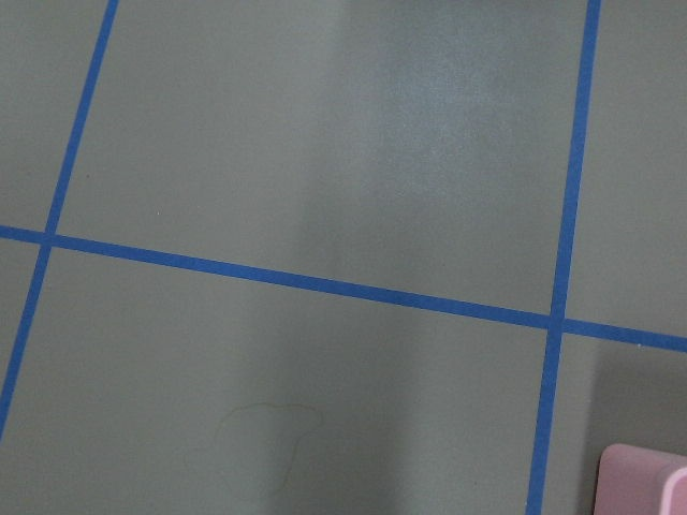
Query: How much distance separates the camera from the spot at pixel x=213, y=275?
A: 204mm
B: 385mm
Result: B
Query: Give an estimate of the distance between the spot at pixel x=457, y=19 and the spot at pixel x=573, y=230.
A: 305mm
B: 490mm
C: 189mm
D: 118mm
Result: C
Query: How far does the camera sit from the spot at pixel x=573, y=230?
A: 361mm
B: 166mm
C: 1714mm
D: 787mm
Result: A
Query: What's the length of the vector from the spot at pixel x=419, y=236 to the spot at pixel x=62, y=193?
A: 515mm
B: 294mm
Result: B
